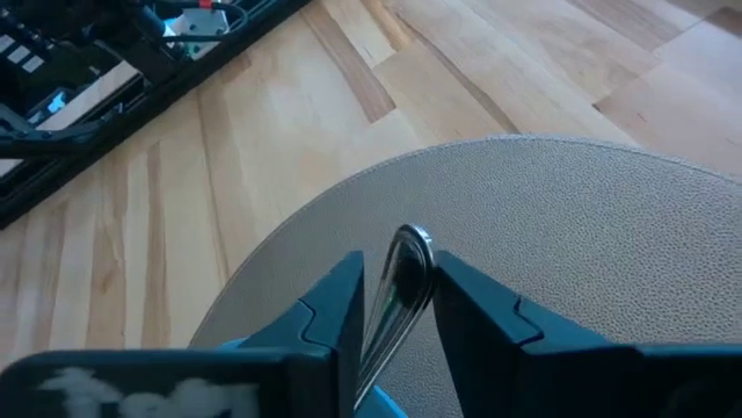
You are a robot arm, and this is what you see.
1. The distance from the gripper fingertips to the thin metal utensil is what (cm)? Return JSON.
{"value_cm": 0.3}
